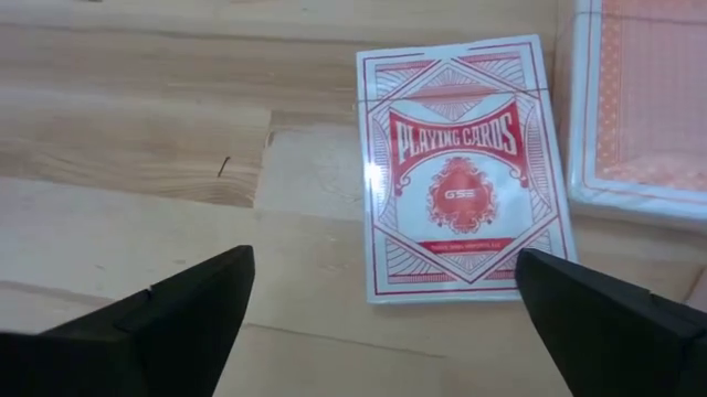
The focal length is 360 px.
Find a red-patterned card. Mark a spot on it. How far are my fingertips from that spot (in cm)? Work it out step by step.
Where the fingertips would meet: at (390, 261), depth ≈ 10.9 cm
Red-patterned card: at (467, 202), depth ≈ 11.8 cm
Ahead = object depth - fingertip depth = 11.8 - 10.9 = 0.9 cm
Right of the fingertips ≈ 2.6 cm
Down from the fingertips ≈ -1.8 cm
Distance = √(ahead² + right² + down²) = √(0.9² + 2.6² + (-1.8)²) = 3.3 cm
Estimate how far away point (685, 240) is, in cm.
12.4
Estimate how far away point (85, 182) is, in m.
0.158
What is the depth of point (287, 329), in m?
0.135
